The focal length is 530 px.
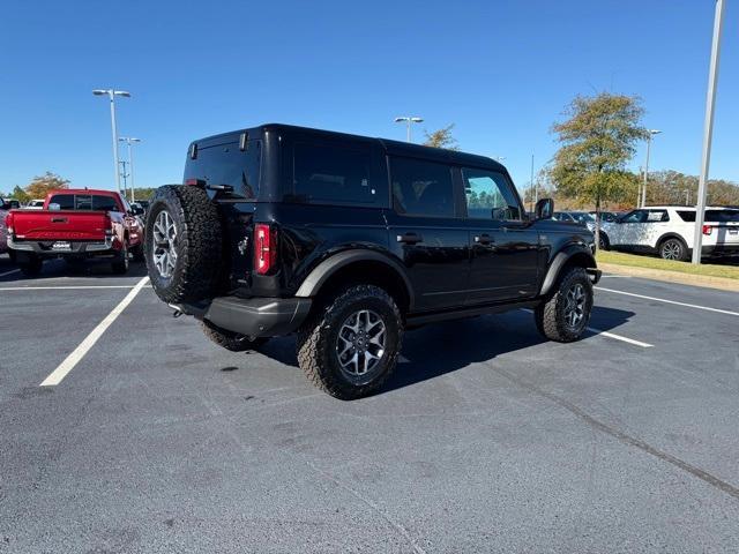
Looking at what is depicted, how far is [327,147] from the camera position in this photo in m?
4.02

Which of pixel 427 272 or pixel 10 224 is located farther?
pixel 10 224

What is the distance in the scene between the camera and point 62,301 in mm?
7871

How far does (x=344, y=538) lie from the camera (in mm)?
2367

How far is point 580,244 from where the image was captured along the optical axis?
6.12 m

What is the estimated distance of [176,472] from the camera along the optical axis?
2.89 metres

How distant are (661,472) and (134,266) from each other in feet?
43.1

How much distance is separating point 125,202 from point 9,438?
37.6 ft

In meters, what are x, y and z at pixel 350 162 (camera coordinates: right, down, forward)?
(-0.15, -0.91, 4.16)

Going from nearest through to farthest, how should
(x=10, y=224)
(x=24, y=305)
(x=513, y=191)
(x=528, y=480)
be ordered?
(x=528, y=480) < (x=513, y=191) < (x=24, y=305) < (x=10, y=224)

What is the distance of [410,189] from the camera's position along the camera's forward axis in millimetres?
4508

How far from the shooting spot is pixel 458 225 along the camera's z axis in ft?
15.7

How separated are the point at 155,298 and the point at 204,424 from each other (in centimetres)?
533

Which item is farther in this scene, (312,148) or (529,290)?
(529,290)

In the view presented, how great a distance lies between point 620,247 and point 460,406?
16.5 metres

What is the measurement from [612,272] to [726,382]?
9610mm

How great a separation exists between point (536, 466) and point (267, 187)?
2.50m

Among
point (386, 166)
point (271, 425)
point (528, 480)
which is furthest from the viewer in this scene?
point (386, 166)

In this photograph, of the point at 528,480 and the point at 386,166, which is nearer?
the point at 528,480

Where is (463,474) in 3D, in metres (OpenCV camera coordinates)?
(0.53, 1.11, 2.94)

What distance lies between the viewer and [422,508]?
2609mm

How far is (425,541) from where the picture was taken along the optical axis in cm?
236

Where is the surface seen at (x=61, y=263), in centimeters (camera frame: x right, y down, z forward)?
(-794, -34, 1359)
